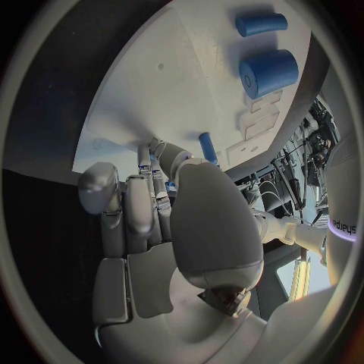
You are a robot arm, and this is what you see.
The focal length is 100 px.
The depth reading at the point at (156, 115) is 10 centimeters.
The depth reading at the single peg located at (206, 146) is 13 centimeters.
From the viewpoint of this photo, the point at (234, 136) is 18 centimeters away.
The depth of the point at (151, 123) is 11 centimeters.
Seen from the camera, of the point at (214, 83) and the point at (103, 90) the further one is the point at (214, 83).
